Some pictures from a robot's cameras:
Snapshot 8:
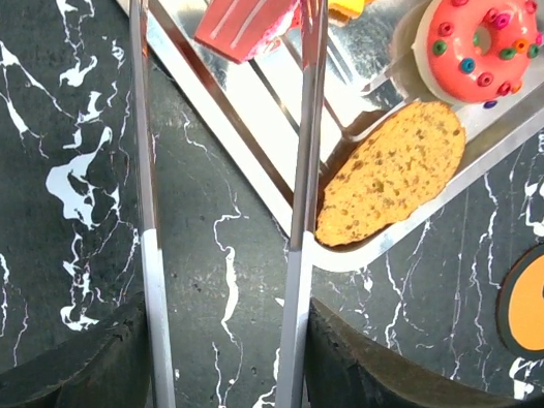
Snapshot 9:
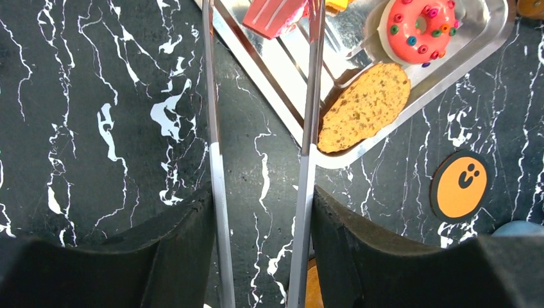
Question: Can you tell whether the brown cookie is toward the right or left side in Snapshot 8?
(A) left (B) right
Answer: B

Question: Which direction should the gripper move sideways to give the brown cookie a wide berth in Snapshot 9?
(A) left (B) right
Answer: A

